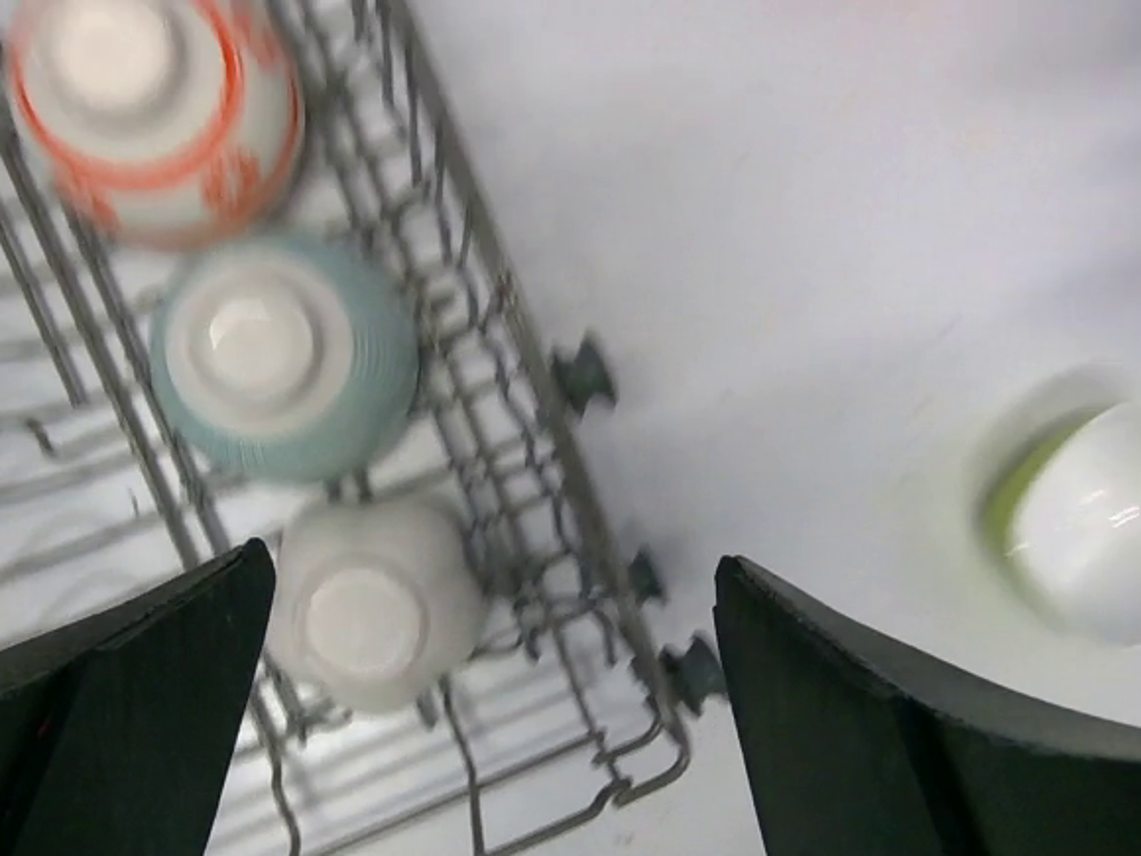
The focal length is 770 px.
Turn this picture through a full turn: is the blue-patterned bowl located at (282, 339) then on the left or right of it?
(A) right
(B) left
B
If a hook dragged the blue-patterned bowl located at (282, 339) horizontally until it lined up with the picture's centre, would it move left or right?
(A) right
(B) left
A
